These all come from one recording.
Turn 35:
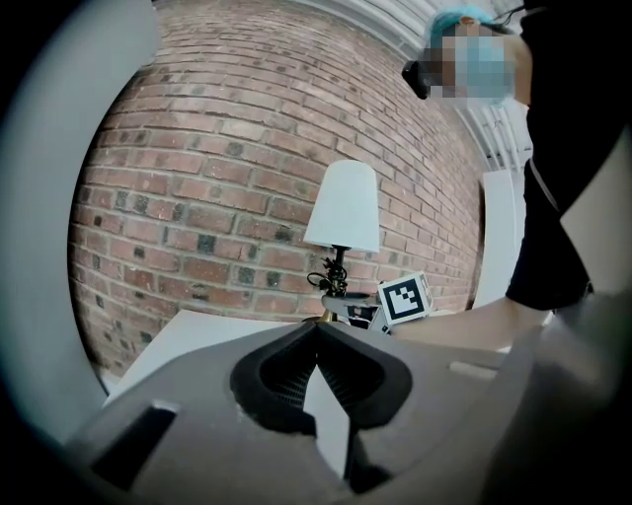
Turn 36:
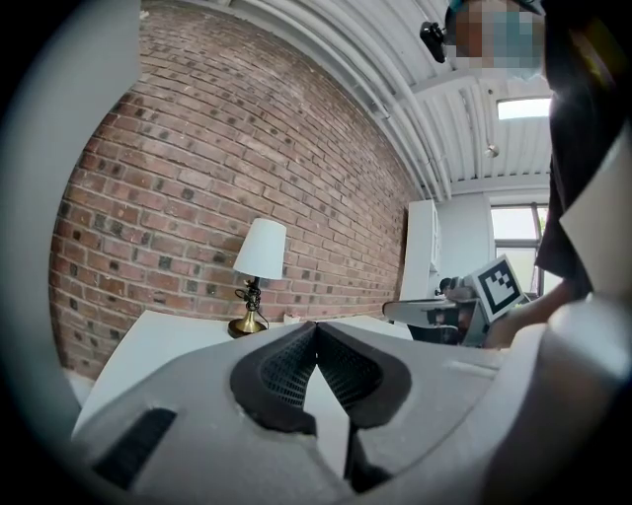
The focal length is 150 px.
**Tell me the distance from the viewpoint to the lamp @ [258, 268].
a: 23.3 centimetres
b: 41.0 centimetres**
b

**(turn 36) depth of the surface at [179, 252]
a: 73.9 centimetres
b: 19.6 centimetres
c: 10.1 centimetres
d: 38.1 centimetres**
d

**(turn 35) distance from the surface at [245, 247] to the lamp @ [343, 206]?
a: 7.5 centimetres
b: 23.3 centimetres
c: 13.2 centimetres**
b

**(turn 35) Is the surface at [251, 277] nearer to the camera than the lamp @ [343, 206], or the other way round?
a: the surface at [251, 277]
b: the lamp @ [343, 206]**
b

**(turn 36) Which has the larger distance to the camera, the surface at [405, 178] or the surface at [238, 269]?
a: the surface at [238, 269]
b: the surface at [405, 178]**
b

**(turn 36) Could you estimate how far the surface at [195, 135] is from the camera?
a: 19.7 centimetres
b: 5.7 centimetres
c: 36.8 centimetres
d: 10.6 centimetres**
c

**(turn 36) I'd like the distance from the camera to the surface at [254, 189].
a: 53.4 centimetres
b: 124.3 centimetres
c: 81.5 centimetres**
a

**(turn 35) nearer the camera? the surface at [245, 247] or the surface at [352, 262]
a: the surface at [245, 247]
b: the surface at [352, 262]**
a

